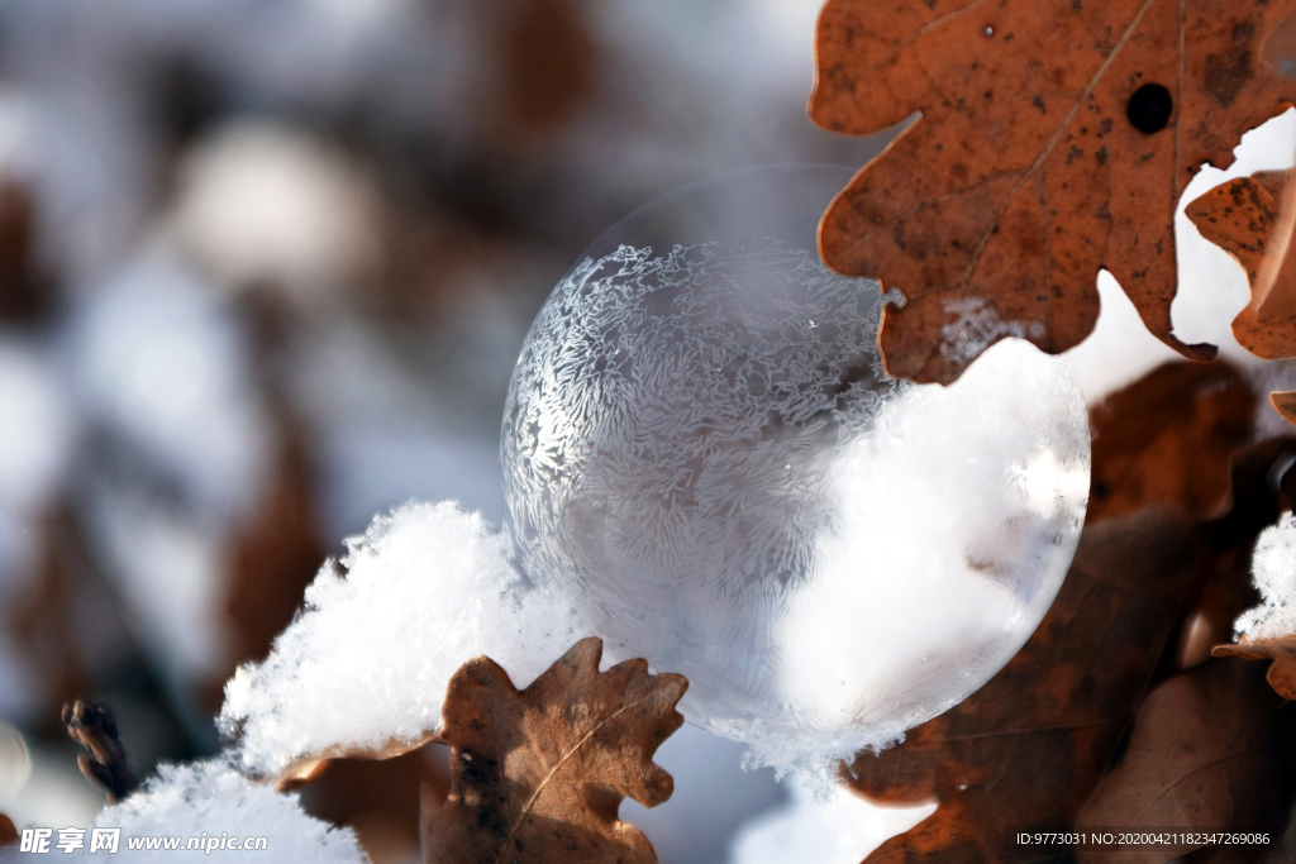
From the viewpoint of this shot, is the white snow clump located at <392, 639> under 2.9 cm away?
no

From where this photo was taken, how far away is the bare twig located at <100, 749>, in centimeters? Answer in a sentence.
Seen from the camera, the bare twig located at <100, 749> lies at a depth of 6.6 cm.

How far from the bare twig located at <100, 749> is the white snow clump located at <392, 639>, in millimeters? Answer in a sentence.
A straight line from the white snow clump located at <392, 639> to the bare twig located at <100, 749> would be 23 mm long.

